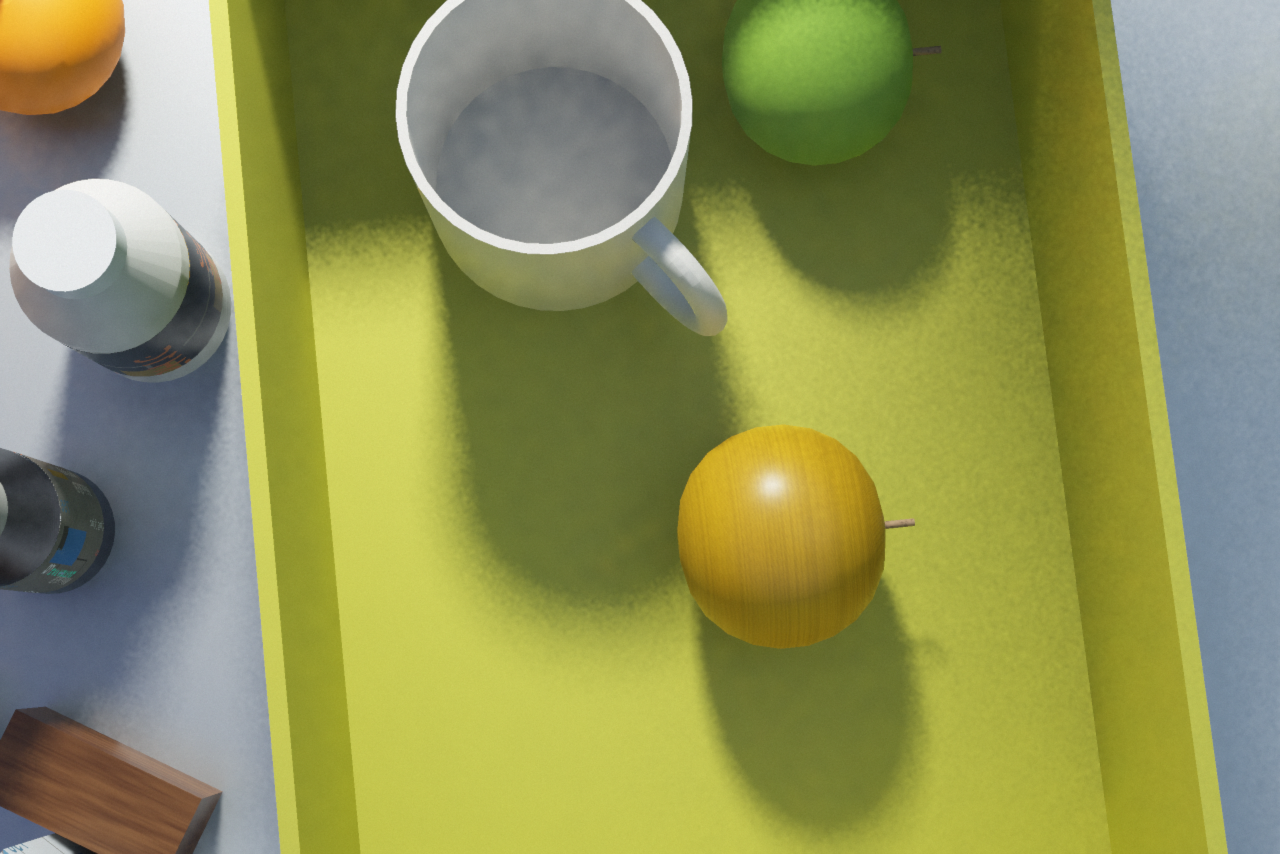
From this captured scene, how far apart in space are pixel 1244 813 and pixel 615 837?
8.34 inches

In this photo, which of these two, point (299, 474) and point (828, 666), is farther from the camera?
point (828, 666)

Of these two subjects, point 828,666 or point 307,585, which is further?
point 828,666

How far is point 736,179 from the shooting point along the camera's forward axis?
69.0cm

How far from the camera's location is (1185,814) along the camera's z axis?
569 millimetres

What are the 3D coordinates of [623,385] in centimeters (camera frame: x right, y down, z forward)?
(-0.6, -1.4, 68.1)

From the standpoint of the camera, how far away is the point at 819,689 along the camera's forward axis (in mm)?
670

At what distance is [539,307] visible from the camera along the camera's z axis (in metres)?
0.679

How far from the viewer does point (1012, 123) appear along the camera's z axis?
69.3cm

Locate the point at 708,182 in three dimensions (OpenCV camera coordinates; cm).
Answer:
(2.4, -8.5, 69.0)

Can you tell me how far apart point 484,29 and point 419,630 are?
201 millimetres

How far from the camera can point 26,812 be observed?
2.081 feet

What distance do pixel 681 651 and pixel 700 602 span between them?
0.046 m

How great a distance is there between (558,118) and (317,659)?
8.10 inches

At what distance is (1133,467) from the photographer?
1.921 feet

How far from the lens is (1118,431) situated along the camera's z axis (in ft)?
1.963

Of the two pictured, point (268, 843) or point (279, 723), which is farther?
point (268, 843)

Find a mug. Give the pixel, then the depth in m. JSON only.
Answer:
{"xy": [556, 152], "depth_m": 0.686}
